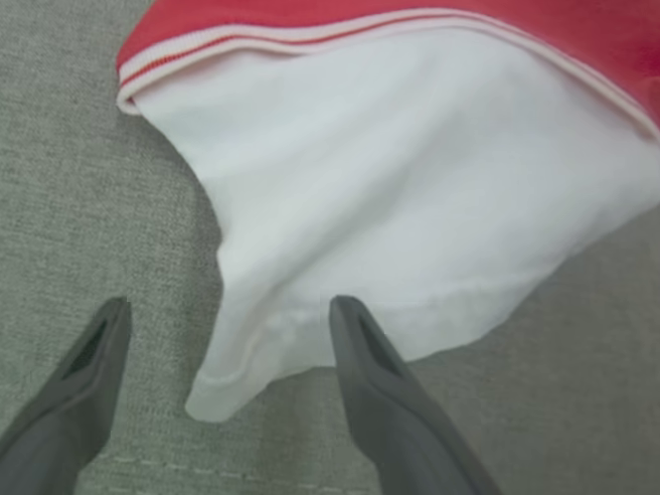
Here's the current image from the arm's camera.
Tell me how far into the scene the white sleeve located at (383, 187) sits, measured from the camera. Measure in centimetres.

12.3 centimetres from the camera.

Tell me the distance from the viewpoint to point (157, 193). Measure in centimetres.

12.6 centimetres from the camera.

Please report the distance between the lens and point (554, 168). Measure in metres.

Roughly 0.138 metres.

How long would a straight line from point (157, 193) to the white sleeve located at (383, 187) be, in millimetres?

It's about 58 millimetres.

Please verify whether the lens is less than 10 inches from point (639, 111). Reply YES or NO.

YES

